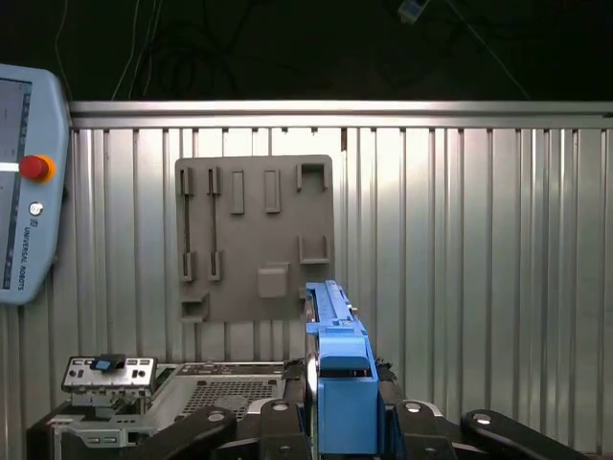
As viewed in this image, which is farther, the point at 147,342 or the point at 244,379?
the point at 147,342

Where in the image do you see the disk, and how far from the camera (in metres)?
(340, 375), 0.133 metres

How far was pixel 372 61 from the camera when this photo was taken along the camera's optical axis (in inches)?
52.59

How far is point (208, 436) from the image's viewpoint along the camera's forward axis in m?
0.098

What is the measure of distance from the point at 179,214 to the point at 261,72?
99.4 cm

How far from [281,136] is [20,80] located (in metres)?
0.329

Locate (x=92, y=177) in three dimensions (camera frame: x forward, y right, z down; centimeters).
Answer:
(50.5, -28.8, -7.6)

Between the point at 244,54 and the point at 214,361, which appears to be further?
the point at 244,54

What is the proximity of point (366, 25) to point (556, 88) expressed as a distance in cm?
72.5

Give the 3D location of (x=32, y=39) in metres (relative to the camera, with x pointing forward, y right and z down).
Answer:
(1.336, -0.978, -0.694)

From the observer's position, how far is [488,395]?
1.714 ft

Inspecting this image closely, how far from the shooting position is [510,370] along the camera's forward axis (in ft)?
1.715

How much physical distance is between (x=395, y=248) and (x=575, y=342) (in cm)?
28.9

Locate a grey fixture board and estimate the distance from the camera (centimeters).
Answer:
(254, 241), 50.2 centimeters

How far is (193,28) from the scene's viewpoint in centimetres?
132.2

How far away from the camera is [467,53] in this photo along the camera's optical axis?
1.344 metres

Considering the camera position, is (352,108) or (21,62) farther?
(21,62)

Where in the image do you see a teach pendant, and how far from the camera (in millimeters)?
(24, 183), 466 millimeters

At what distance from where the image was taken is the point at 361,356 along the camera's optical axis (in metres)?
0.132

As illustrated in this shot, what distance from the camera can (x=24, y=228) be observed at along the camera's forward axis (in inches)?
18.44
